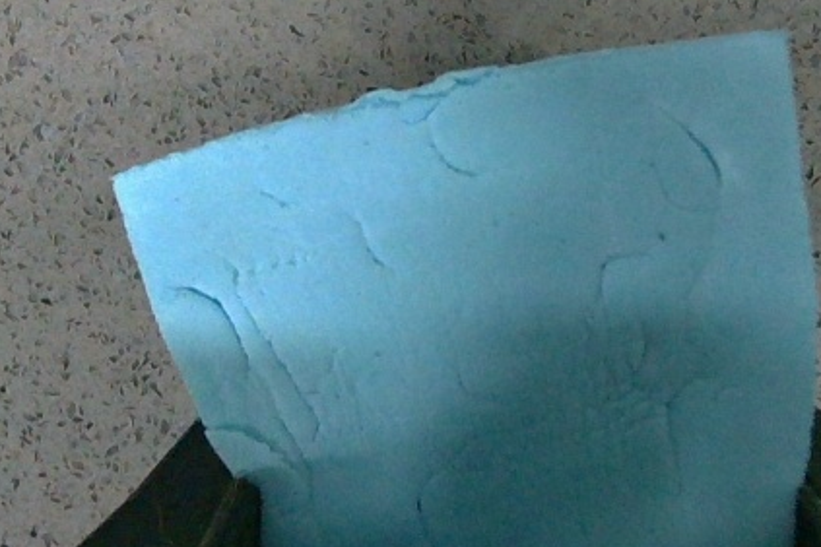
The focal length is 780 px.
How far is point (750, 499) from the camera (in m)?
0.07
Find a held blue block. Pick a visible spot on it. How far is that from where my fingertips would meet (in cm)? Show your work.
Where the fingertips would meet: pixel (500, 336), depth ≈ 10.2 cm
Held blue block: pixel (501, 340), depth ≈ 7.0 cm
Ahead = object depth - fingertip depth = 7.0 - 10.2 = -3.2 cm
Right of the fingertips ≈ -0.3 cm
Down from the fingertips ≈ -0.5 cm
Distance = sqrt(ahead^2 + right^2 + down^2) = sqrt((-3.2)^2 + (-0.3)^2 + (-0.5)^2) = 3.3 cm
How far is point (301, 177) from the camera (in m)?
0.07
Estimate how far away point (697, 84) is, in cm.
6.7
